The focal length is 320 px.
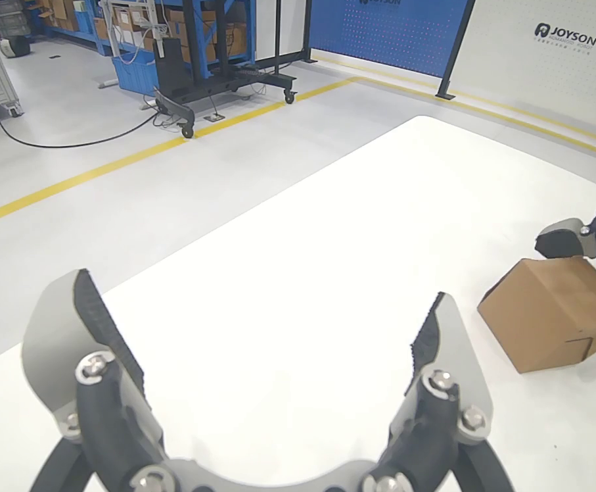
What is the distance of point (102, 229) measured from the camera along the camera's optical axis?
4.348 ft

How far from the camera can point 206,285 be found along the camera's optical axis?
0.342 metres

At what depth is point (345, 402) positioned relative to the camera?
260mm

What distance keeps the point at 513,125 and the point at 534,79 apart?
360mm

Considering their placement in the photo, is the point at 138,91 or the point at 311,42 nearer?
the point at 138,91

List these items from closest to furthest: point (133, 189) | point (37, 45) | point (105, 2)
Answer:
1. point (133, 189)
2. point (105, 2)
3. point (37, 45)

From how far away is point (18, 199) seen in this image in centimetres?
145.0

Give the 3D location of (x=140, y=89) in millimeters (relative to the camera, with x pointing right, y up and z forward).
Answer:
(-1261, 1259, 2521)

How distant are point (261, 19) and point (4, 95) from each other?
218.0 cm

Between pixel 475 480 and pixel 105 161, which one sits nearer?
pixel 475 480

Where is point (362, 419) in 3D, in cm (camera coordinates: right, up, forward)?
(5.4, -14.4, 25.0)

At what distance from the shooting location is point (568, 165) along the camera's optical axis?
2149 millimetres

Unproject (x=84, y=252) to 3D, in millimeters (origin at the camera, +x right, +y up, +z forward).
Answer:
(-873, -23, 1213)

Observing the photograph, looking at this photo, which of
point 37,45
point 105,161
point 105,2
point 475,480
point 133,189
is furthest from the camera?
point 37,45

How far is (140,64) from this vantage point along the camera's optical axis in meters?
2.359

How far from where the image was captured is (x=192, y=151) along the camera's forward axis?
6.268 ft

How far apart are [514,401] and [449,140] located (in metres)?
0.577

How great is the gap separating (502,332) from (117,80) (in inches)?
133.65

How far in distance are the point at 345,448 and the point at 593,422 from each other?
24.0cm

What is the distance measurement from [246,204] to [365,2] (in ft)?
8.682

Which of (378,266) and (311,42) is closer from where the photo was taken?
(378,266)

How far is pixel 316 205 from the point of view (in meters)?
0.480

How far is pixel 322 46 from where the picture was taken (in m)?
3.510
